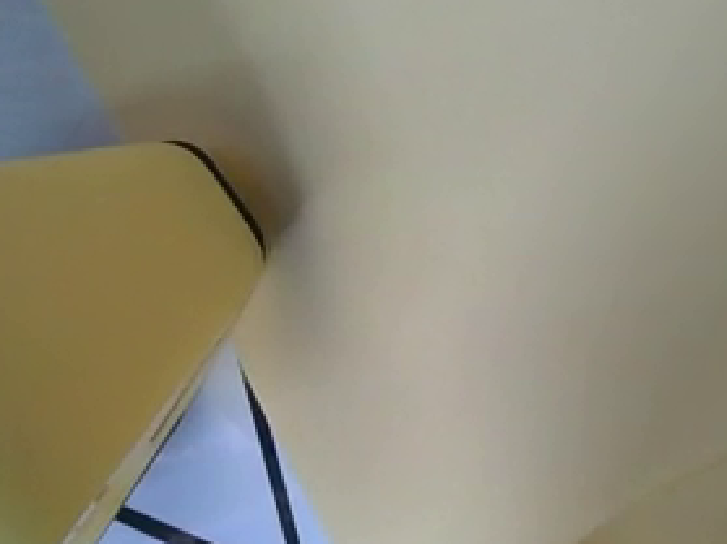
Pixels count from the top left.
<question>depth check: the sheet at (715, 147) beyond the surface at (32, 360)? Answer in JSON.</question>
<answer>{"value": false}</answer>
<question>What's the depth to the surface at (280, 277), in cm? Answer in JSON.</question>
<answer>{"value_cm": 11.3}</answer>
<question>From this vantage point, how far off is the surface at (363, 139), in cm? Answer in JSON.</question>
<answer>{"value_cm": 9.4}</answer>
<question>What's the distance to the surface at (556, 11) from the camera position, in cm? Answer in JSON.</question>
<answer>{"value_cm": 7.2}</answer>
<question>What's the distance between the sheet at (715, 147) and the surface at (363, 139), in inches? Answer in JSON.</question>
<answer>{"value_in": 1.5}</answer>
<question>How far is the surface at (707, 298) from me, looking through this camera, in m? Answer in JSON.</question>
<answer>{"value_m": 0.066}</answer>
